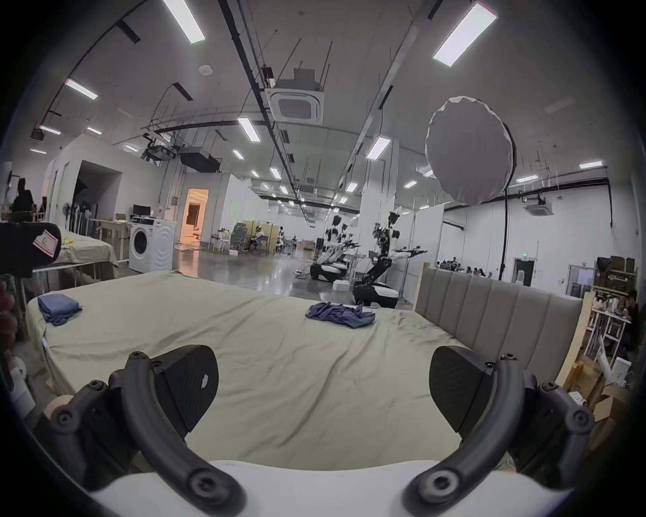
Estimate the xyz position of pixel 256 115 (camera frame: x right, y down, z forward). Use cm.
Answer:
(-228.9, -491.0, 511.1)

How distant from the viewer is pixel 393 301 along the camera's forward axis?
8.975 feet

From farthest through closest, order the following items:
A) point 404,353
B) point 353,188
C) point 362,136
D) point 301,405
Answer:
point 353,188 → point 362,136 → point 404,353 → point 301,405

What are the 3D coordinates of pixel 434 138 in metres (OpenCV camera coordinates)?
(0.931, -1.004, 1.214)

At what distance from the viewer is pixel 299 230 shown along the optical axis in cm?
828.7

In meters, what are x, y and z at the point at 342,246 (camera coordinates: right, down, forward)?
(0.435, -0.282, 4.356)

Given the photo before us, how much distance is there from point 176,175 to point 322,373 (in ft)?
28.943

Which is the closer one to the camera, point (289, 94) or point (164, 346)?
point (164, 346)

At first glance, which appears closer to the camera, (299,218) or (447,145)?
(447,145)

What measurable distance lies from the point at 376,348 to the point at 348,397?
33.7 cm

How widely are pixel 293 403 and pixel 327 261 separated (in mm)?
4498

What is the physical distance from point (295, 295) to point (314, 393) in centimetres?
267.0

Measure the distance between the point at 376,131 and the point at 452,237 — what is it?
7338 mm

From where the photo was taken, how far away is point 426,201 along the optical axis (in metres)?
8.622

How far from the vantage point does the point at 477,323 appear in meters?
0.697

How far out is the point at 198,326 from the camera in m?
0.583

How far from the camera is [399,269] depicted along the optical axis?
13.000 feet

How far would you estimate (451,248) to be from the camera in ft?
30.752

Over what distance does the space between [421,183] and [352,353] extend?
9.470m

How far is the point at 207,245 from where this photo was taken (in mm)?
6691

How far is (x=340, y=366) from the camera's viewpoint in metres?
0.547

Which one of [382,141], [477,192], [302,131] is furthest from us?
[302,131]
